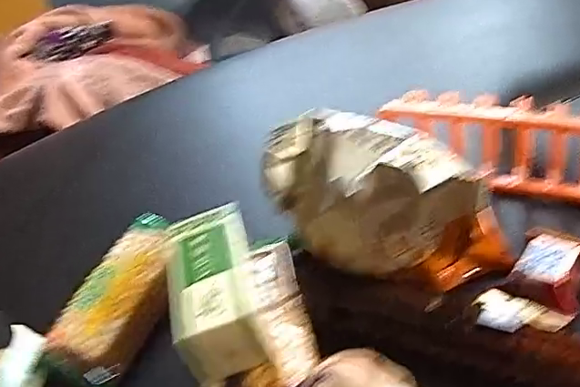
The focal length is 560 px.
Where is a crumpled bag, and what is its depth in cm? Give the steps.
Position in the image: (385, 192)
Opposite edges: (372, 276), (402, 126)
Span in pixels = √((402 − 372)² + (276 − 126)²) = 153 px
True span ≈ 6.3 cm
Distance from the camera = focal length × true span ÷ span in pixels = 560 × 6.3 ÷ 153 = 23.1 cm
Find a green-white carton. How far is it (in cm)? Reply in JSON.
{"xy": [217, 310], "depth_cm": 20.7}
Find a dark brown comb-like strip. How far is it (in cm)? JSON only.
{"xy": [494, 347], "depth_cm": 20.8}
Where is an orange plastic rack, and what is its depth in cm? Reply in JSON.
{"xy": [540, 156], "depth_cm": 30.0}
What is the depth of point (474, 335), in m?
0.211
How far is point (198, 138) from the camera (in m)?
0.401
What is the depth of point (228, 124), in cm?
40.4
